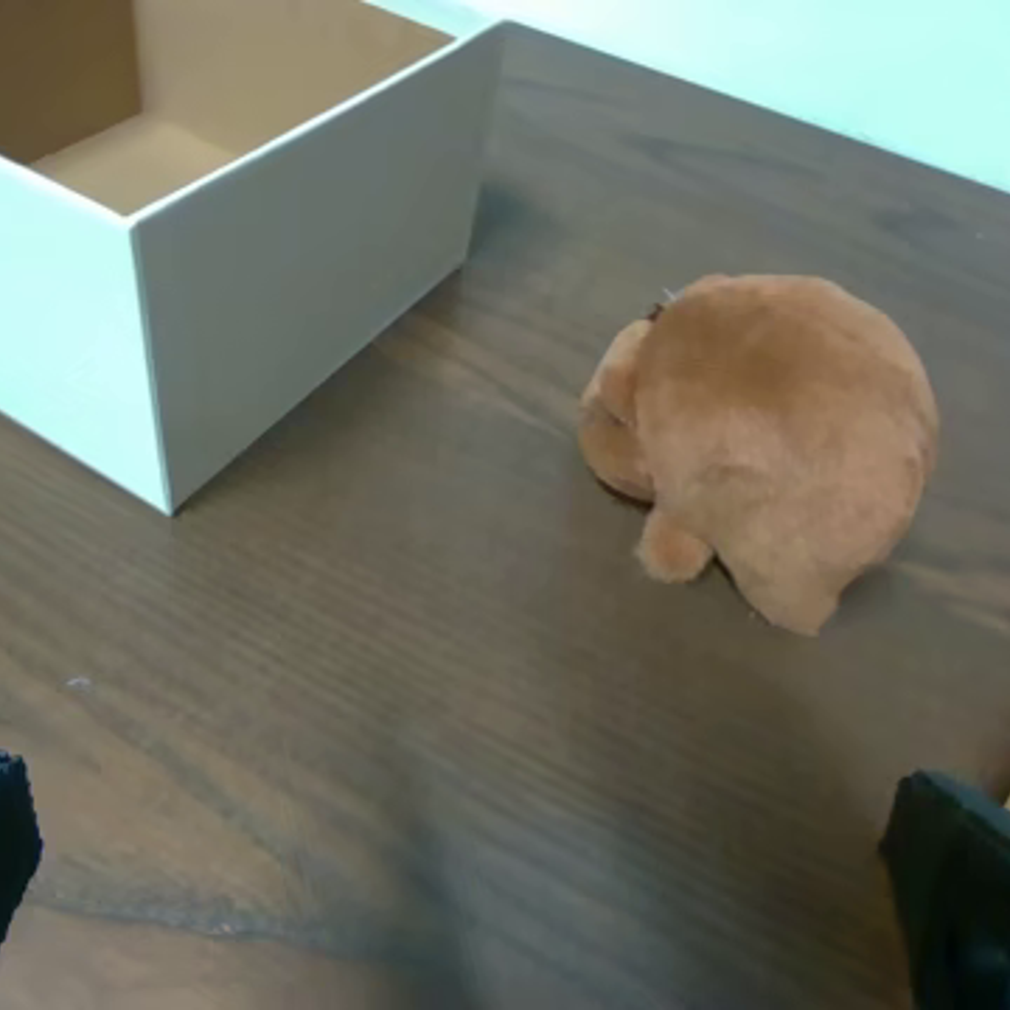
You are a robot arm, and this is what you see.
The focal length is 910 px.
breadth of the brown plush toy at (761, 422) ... 10cm
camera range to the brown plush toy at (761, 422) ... 25cm
